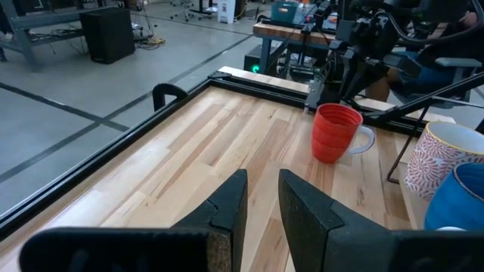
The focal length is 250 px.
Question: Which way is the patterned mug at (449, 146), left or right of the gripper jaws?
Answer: right

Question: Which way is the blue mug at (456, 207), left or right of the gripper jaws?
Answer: right

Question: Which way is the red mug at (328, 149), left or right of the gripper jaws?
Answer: right

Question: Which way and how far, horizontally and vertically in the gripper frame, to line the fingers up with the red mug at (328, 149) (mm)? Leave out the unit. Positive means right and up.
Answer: [155, -131]

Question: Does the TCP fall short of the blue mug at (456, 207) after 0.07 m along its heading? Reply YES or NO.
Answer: YES

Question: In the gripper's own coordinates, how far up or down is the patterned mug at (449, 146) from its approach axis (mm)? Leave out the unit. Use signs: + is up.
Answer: -70

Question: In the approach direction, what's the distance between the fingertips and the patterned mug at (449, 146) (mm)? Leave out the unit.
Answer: 213

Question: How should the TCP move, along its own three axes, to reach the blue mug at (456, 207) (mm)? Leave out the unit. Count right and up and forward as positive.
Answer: [237, -117, 142]

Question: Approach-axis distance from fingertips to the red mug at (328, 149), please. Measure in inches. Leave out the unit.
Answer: 14

